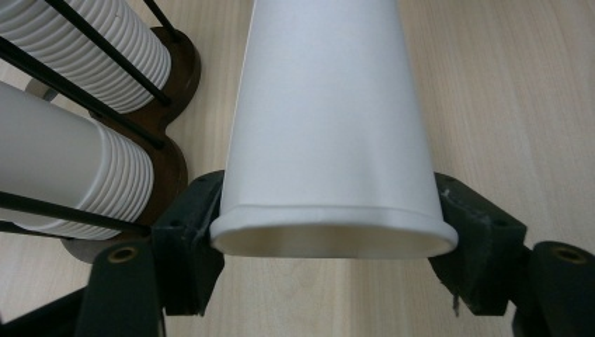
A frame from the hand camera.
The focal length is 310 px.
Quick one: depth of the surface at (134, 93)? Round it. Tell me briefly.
I'd estimate 9 inches.
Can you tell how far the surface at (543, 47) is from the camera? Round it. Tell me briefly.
The depth is 8 inches.
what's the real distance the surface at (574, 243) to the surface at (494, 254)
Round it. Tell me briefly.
Roughly 6 inches in a straight line.
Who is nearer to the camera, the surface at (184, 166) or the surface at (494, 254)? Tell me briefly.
the surface at (494, 254)
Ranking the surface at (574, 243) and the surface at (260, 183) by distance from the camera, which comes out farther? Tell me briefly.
The surface at (574, 243), I'd say.
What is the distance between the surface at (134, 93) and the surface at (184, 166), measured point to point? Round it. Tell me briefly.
I get 3 inches.
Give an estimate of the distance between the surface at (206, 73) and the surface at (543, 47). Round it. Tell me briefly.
About 10 inches.
